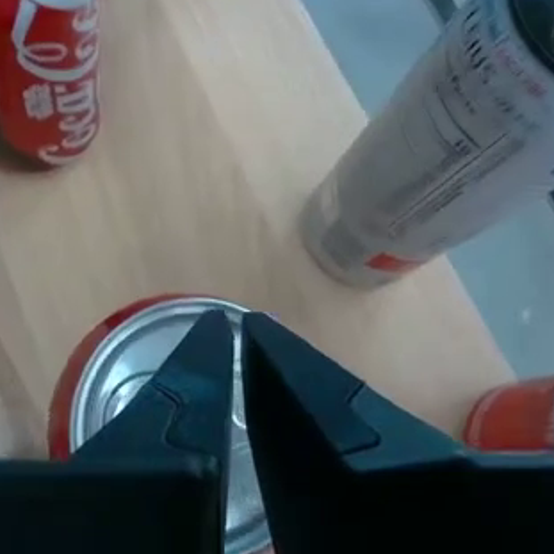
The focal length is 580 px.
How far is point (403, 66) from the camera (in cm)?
159.7
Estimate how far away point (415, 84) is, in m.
0.169
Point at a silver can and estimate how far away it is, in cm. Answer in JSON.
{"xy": [510, 105], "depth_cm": 13.7}
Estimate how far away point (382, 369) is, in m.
0.257
